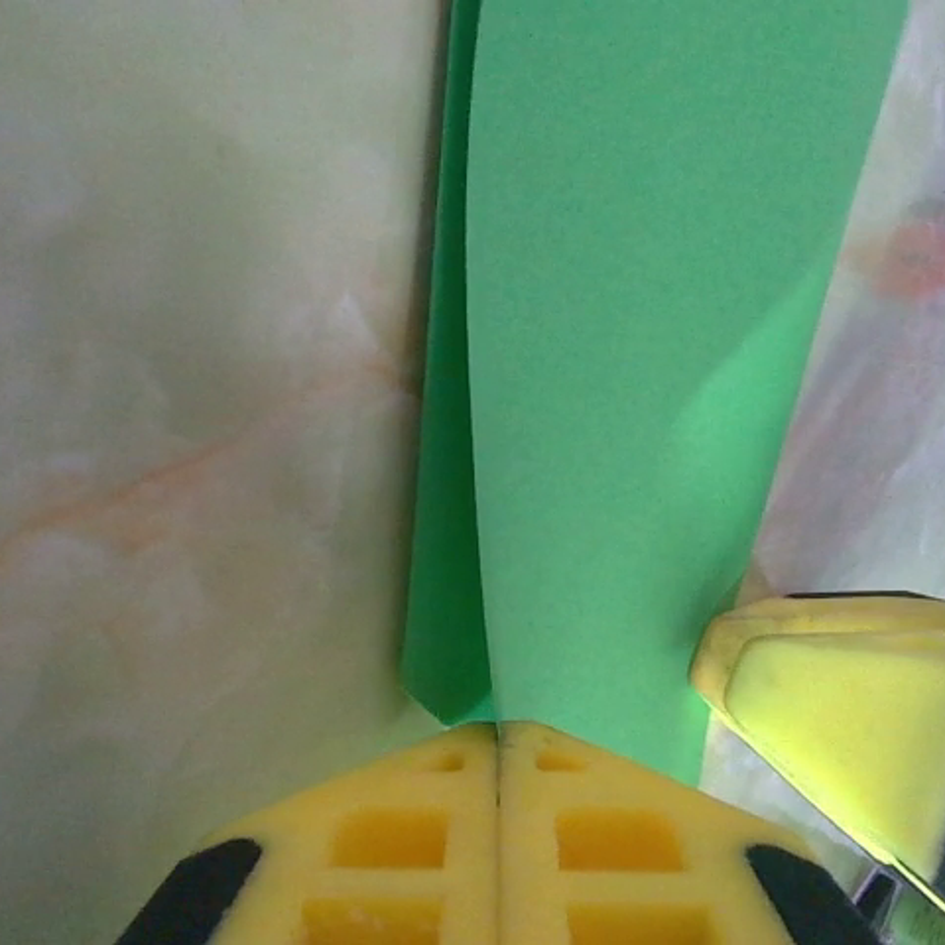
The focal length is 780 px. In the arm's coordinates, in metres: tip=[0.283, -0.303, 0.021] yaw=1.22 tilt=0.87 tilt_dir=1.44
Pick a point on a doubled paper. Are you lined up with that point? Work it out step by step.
Doubled paper: pixel (648, 355)
Where the gripper would land if lowered vertically: (455, 689)
Offset right in the picture ≈ 0.038 m
Offset up in the picture ≈ 0.038 m
Picture right, in the arm's axes = (cos(yaw), sin(yaw)) = (cos(1.22), sin(1.22)) = (0.344, 0.939)
Picture up, in the arm's axes = (-sin(yaw), cos(yaw)) = (-0.939, 0.344)
Move = offset right * picture right + offset up * picture up = 0.038 * (0.344, 0.939) + 0.038 * (-0.939, 0.344) = (-0.023, 0.049) m
New position = tip + move = (0.283, -0.303) + (-0.023, 0.049) = (0.260, -0.254) m
Distance to move = sqrt((-0.023)^2 + 0.049^2) = 0.054 m
Lined up (within 0.02 m)? 0.054 >= 0.02, so no
